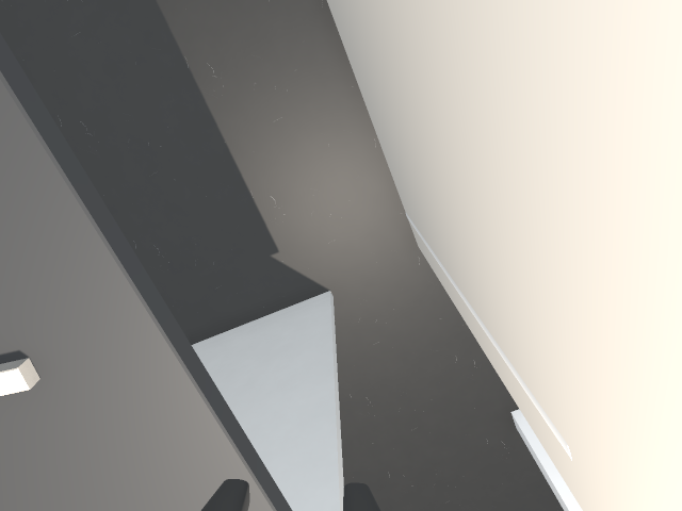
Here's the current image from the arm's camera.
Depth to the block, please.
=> 357mm
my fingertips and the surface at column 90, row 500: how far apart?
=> 420mm
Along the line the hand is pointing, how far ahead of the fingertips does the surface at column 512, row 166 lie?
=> 182mm
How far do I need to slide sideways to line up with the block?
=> 248mm to the left
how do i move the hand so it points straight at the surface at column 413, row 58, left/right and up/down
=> 69mm to the right, 110mm up
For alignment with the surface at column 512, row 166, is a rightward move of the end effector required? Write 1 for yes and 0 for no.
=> 1
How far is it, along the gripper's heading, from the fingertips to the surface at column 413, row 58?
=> 352mm
